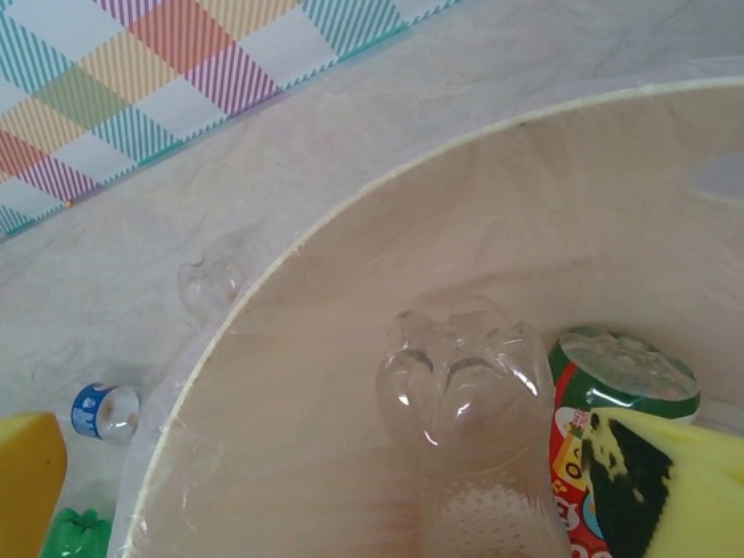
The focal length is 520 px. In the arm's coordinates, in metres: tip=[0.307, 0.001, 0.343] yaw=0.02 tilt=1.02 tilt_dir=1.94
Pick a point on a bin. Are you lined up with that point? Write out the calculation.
Bin: pixel (294, 254)
Where the gripper would land if lowered vertically: (562, 483)
Error right in the picture: about -0.034 m
Error up in the picture: about 0.062 m
Picture right, in the arm's axes = (cos(yaw), sin(yaw)) = (cos(0.02), sin(0.02)) = (1.000, 0.020)
Picture up, in the arm's axes = (-sin(yaw), cos(yaw)) = (-0.020, 1.000)
Move = error right * picture right + error up * picture up = -0.034 * (1.000, 0.020) + 0.062 * (-0.020, 1.000) = (-0.035, 0.061) m
Goal = tip + move = (0.307, 0.001) + (-0.035, 0.061) = (0.272, 0.062) m
Distance to move = sqrt((-0.035)^2 + 0.061^2) = 0.070 m
Lined up (within 0.02 m)? 0.070 >= 0.02, so no
